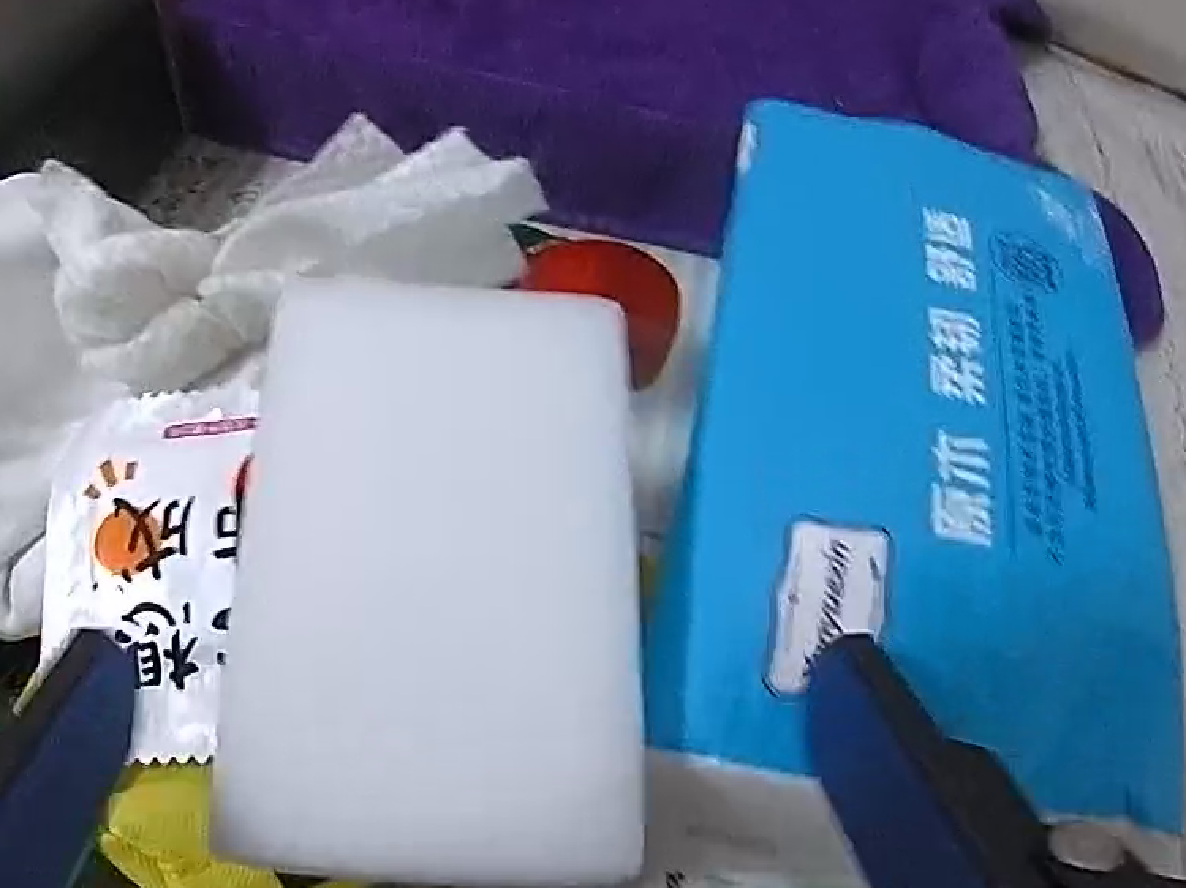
Input: Numbering the items starting from the image's right edge, which gets number 1, the blue tissue pack or the white sponge block located at (429,680)?
Output: the blue tissue pack
Input: If the blue tissue pack is dragged toward the white sponge block located at (429,680), which side of the blue tissue pack trails, right or left?
Output: right
